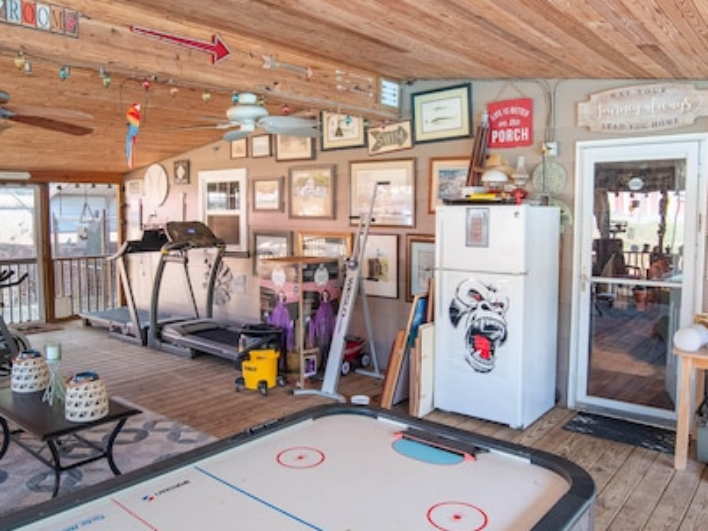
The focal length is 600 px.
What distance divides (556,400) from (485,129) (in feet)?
7.49

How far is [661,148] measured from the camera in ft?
14.2

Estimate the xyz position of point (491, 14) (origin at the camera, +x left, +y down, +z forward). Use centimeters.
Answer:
(-63, -115, 277)

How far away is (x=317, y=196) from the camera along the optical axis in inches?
253

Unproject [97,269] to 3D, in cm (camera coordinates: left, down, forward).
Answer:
(378, 6, 878)

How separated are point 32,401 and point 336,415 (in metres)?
2.05

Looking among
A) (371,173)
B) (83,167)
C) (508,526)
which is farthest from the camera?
(83,167)

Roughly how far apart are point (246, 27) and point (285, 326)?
300cm

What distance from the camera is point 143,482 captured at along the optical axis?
1.84 meters

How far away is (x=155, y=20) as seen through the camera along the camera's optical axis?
335cm

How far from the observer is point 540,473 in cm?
197

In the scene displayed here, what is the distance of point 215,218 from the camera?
766cm

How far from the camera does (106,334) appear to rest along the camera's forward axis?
770 centimetres

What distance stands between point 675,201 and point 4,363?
18.2 feet

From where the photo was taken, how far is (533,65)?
407 cm

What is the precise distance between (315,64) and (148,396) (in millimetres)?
3113

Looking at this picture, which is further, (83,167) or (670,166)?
(83,167)

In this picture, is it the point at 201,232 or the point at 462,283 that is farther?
the point at 201,232

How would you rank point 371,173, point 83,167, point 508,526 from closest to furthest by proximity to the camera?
point 508,526 < point 371,173 < point 83,167

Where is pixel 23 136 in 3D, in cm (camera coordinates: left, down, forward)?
(360, -141, 645)

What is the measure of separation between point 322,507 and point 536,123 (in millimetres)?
3916

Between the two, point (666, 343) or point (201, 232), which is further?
point (201, 232)

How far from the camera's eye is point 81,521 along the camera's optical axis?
1.62m
